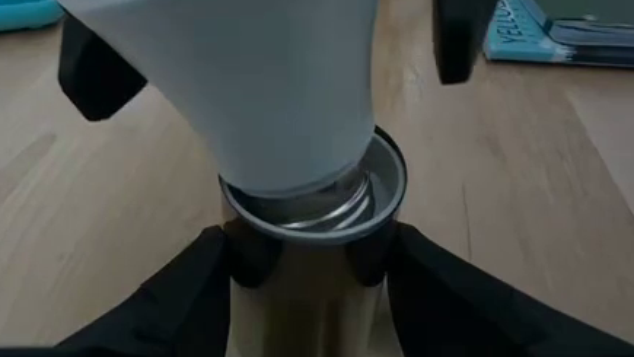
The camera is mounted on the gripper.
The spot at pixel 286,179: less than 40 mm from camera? no
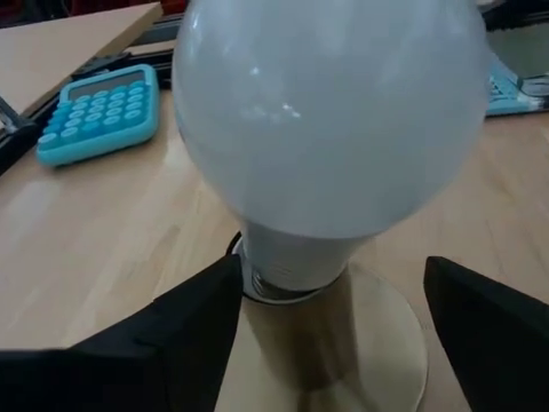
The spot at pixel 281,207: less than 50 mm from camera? no
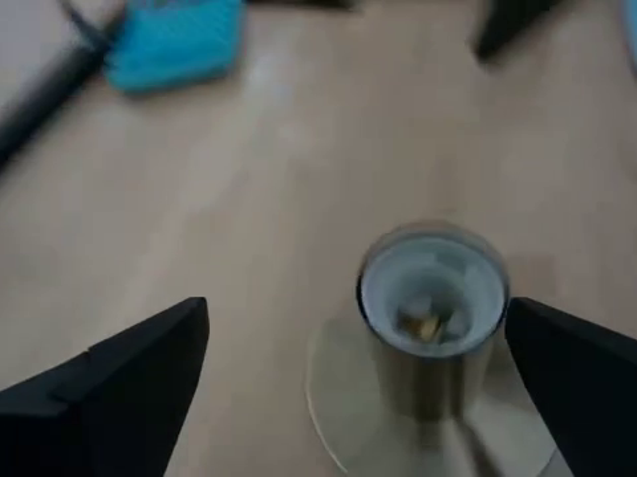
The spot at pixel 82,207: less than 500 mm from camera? yes
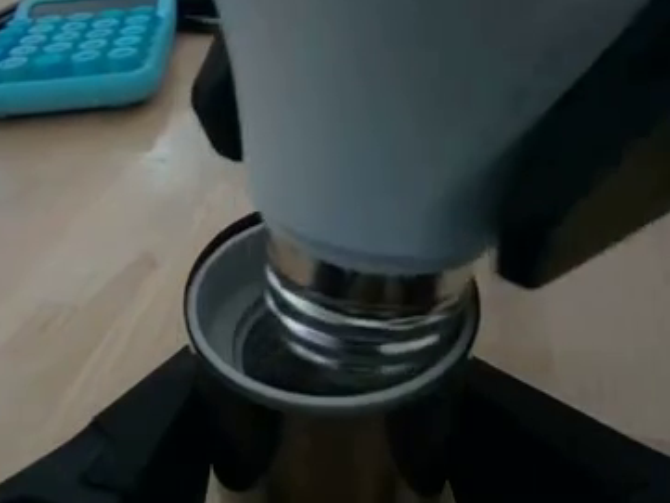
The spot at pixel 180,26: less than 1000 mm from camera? yes
